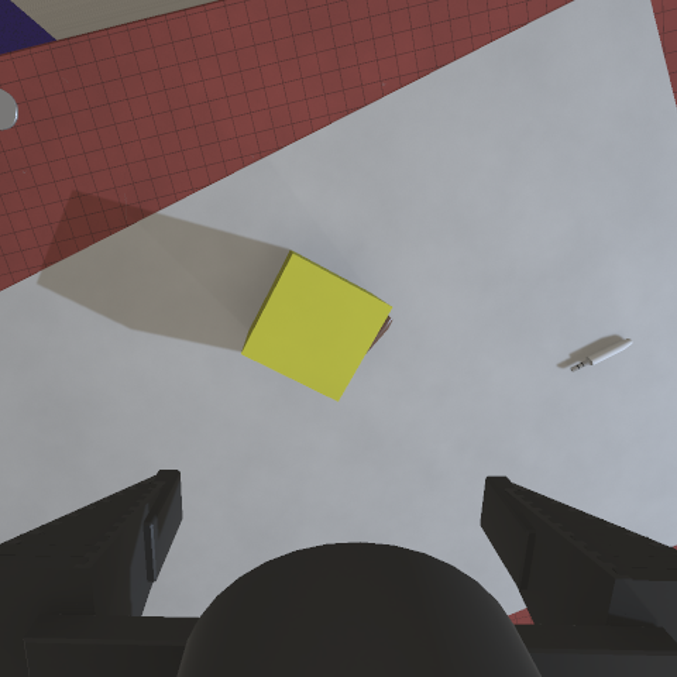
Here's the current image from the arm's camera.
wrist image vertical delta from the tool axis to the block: Up 3 centimeters.
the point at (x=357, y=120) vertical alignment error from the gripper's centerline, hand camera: Up 15 centimeters.
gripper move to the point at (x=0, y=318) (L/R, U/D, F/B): Left 21 centimeters, up 2 centimeters, forward 17 centimeters.
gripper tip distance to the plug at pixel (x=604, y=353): 28 centimeters.
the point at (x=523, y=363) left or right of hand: Right.
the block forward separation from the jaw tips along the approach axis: 12 centimeters.
